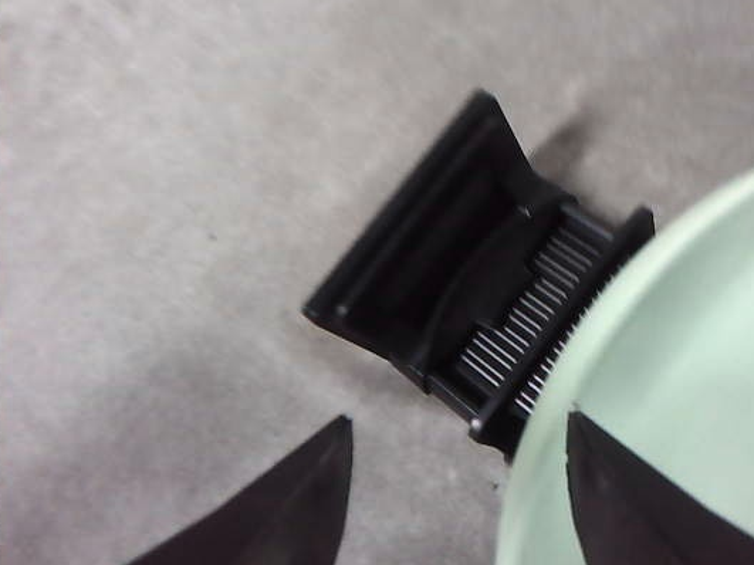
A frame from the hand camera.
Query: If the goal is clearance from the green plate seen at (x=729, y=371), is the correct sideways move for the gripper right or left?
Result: left
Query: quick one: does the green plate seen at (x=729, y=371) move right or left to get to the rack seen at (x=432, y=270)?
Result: left
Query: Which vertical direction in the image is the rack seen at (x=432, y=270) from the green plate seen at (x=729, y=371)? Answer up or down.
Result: up
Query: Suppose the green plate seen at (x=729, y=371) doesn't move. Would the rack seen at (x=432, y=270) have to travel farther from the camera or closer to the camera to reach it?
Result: closer
